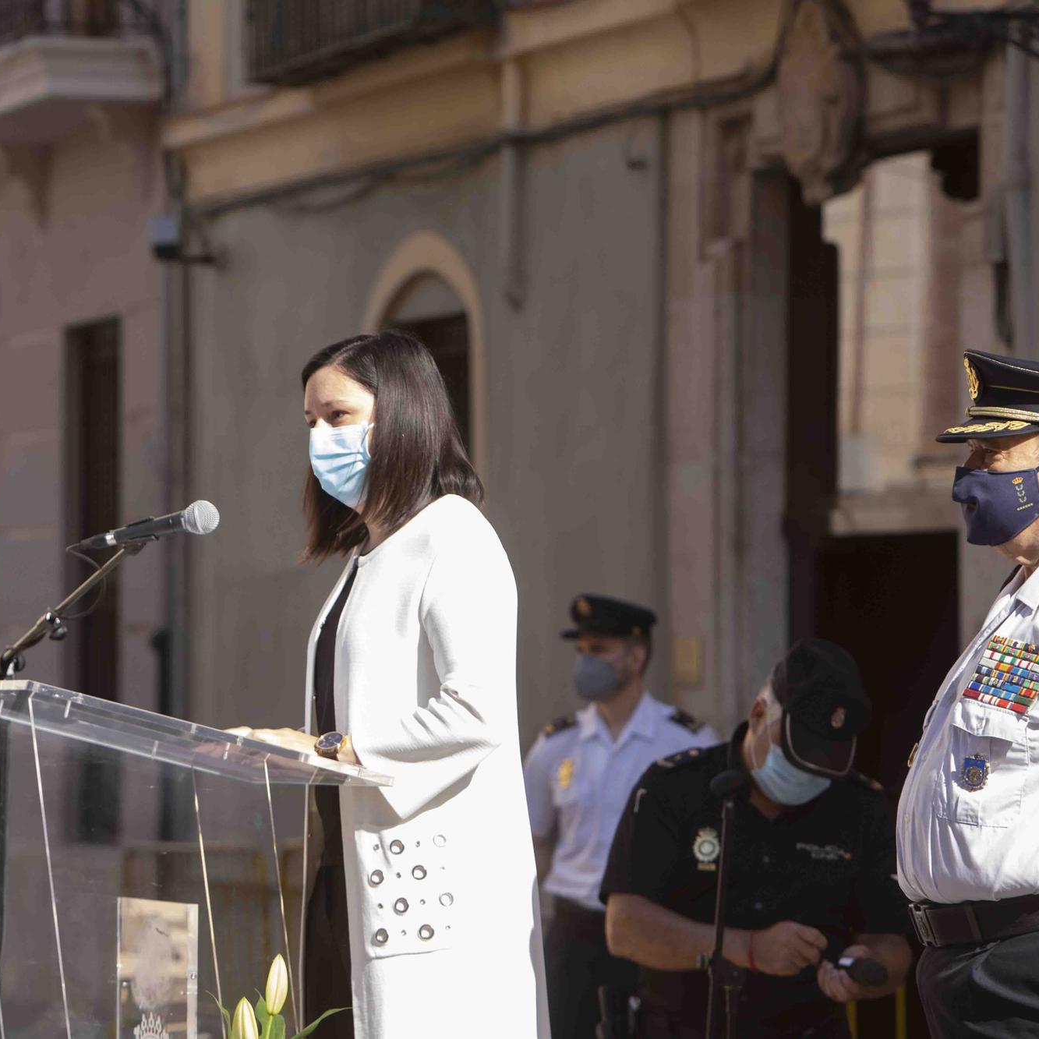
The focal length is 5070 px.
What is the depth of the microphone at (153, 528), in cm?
826.6
